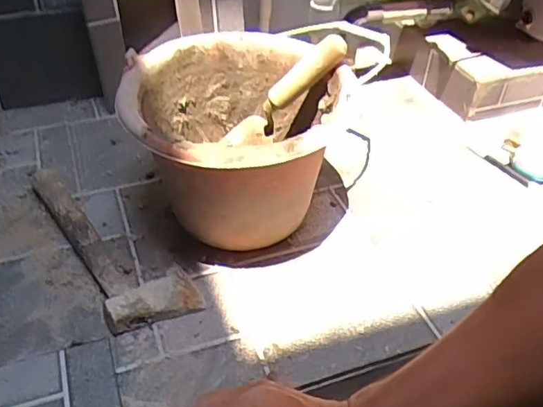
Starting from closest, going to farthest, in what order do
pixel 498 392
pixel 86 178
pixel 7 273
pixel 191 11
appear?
pixel 498 392, pixel 7 273, pixel 86 178, pixel 191 11

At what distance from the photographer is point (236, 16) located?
104.2cm

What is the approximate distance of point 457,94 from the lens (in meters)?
0.974

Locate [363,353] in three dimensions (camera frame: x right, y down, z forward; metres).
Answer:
(0.101, 0.166, 0.603)

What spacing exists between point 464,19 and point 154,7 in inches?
23.06

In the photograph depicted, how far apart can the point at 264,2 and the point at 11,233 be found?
63.0 centimetres

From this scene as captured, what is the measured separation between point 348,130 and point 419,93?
23.2cm

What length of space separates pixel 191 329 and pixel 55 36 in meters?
0.594

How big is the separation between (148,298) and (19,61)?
540mm

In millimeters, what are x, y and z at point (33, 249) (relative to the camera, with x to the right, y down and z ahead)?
(-307, 60, 692)

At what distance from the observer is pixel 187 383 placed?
562mm

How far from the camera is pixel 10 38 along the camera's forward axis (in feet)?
2.926

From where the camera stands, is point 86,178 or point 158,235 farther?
point 86,178

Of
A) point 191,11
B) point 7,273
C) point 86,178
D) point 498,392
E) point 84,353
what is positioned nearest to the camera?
point 498,392

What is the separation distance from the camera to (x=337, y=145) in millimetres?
845

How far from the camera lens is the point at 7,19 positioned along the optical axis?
0.877m

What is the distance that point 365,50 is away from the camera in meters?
1.093

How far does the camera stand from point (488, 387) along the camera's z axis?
0.379 m

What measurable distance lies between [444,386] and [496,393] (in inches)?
1.34

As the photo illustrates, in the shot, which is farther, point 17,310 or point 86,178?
point 86,178

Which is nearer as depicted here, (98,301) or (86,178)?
(98,301)

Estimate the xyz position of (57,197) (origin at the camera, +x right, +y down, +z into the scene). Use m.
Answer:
(-0.292, -0.009, 0.734)

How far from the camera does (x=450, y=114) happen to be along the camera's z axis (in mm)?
996
